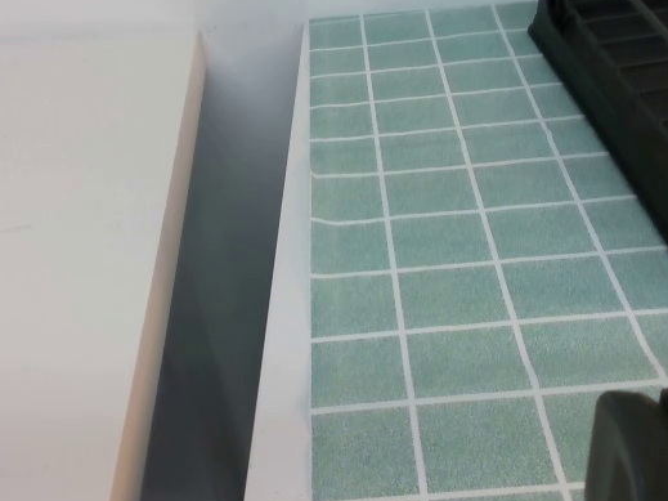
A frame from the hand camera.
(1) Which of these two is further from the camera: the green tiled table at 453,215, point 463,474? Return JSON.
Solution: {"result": "green tiled table at 453,215"}
